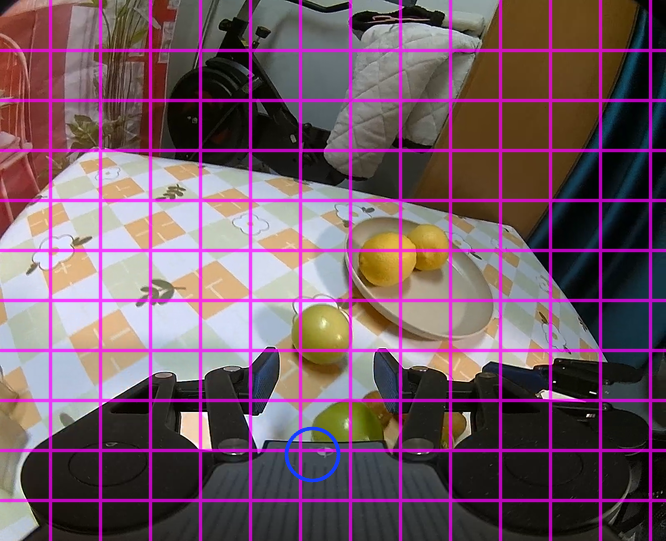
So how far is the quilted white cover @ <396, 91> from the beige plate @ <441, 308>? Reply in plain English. Between the quilted white cover @ <396, 91> and the beige plate @ <441, 308>, the distance is 24.0 inches.
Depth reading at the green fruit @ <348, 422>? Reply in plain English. The distance between the lens and the green fruit @ <348, 422> is 7.0 inches.
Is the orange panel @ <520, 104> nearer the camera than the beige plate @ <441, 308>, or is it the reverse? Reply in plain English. Of the orange panel @ <520, 104> and the beige plate @ <441, 308>, the lower depth value goes to the beige plate.
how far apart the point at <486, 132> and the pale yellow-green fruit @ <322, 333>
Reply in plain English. The 3D distance between the point at <486, 132> and the pale yellow-green fruit @ <322, 333> comes to 23.9 inches.
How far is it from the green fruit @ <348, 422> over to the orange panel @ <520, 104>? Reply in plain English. The orange panel @ <520, 104> lies at a distance from the green fruit @ <348, 422> of about 27.1 inches.
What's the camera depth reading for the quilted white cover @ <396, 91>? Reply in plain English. The quilted white cover @ <396, 91> sits 26.4 inches from the camera.
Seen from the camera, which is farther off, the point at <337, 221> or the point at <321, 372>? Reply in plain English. Measured from the camera, the farther of the point at <337, 221> and the point at <321, 372> is the point at <337, 221>.
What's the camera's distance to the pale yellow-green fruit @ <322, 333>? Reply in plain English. Relative to the camera, the pale yellow-green fruit @ <322, 333> sits at a depth of 9.0 inches.
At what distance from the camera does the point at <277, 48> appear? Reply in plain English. From where the picture was taken, the point at <277, 48> is about 42.8 inches away.
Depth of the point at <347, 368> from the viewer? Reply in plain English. Along the camera's viewing axis, the point at <347, 368> is 10.2 inches out.
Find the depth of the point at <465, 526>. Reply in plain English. The point at <465, 526> has a depth from the camera of 1.4 inches.
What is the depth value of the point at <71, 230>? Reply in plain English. From where the picture was taken, the point at <71, 230> is about 10.5 inches away.
